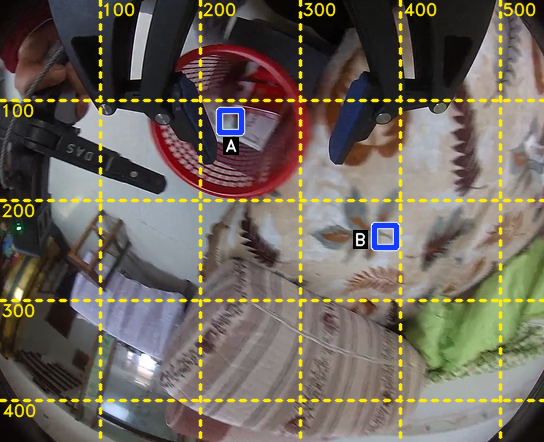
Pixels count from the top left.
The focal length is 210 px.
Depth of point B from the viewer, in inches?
12.2

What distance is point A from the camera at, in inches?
11.0

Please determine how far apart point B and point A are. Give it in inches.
11.9

